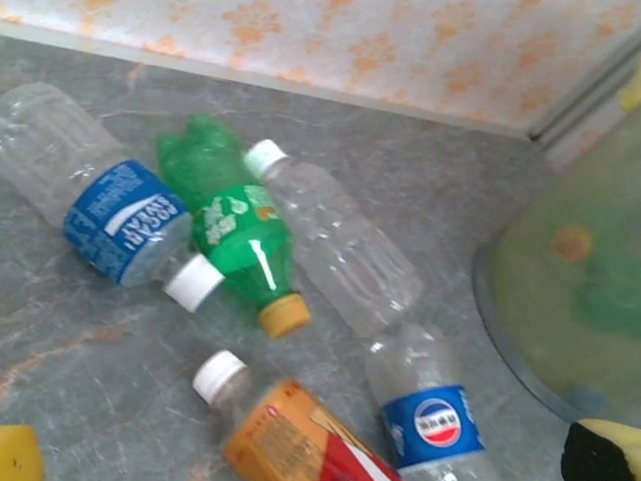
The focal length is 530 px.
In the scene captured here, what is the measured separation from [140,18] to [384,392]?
0.375 meters

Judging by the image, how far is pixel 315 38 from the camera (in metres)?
0.544

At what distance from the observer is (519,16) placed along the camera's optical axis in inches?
23.89

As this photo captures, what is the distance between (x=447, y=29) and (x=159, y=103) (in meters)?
0.333

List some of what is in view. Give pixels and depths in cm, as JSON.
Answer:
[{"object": "blue round-logo label", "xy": [434, 427], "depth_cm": 32.1}, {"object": "yellow-lined bin", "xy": [624, 293], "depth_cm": 38.4}]

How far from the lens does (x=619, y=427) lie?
0.282 feet

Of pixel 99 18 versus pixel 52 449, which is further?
pixel 99 18

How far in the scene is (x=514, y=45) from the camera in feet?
2.114

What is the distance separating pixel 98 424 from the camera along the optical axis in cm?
27.6

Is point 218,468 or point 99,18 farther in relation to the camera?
point 99,18

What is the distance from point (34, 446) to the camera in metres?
0.091

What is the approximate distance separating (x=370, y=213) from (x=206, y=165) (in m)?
0.187

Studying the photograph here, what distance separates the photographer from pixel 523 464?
41.0 cm

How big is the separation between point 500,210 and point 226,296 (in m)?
0.365

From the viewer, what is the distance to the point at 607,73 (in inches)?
28.12

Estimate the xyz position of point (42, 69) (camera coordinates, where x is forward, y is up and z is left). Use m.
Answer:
(0.394, 0.129, 0.210)

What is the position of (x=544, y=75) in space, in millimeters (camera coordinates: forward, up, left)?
(705, 213, -288)

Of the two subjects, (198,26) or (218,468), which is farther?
(198,26)
